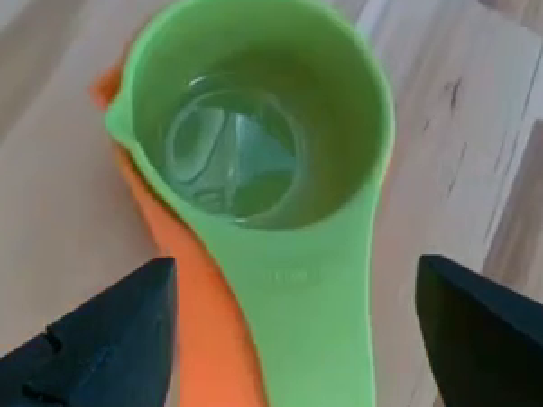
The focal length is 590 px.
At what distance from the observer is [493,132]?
25.0cm

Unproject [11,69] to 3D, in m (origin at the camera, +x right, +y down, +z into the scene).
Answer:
(-0.098, -0.051, 0.214)

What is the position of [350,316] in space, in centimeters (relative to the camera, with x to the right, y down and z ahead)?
(2.1, 3.1, 16.1)

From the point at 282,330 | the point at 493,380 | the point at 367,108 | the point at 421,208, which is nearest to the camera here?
the point at 493,380

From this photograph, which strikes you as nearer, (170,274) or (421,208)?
(170,274)

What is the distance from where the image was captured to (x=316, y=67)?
199 millimetres

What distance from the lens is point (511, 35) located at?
265 mm

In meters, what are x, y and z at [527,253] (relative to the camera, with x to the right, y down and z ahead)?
(0.102, 0.020, 0.239)

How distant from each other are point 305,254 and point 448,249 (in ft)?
0.31

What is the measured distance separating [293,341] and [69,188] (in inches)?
4.03

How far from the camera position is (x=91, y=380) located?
0.06 metres

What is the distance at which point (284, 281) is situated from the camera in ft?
0.52

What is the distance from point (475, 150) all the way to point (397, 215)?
0.05 metres

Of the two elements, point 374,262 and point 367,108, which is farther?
point 374,262

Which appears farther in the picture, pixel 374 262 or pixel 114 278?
pixel 374 262

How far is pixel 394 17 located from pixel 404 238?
9.8cm

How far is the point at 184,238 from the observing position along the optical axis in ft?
0.52

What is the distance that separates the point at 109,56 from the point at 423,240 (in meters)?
0.14

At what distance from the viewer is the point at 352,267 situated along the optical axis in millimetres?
163

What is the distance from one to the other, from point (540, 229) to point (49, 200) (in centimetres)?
19.3

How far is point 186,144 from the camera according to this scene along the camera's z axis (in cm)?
21.1

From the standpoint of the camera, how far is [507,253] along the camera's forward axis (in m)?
0.24

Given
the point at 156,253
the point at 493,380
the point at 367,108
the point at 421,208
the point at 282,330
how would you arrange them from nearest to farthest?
the point at 493,380 → the point at 282,330 → the point at 367,108 → the point at 156,253 → the point at 421,208
